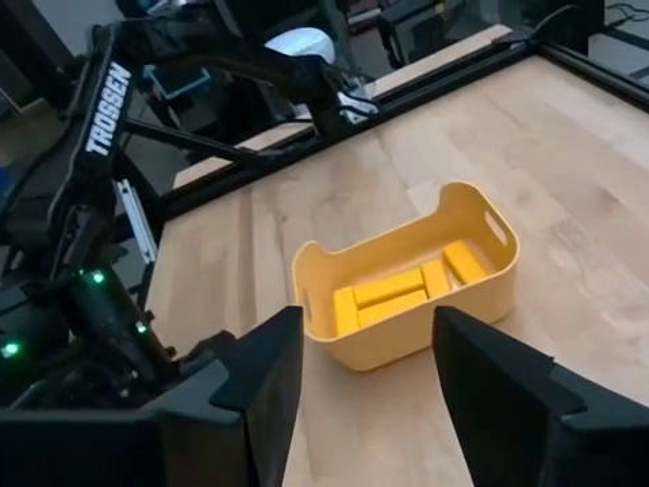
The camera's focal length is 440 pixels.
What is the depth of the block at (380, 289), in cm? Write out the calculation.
Physical span: about 7.3 cm
Endpoints: (356, 297), (422, 278)
Apparent span = sqrt((422 - 356)^2 + (297 - 278)^2) = 69 px
Depth = focal length * physical span / apparent span = 440 * 7.3 / 69 = 46.6 cm
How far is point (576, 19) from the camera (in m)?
0.692
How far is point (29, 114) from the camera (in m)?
4.459
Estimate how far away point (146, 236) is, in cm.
74.1
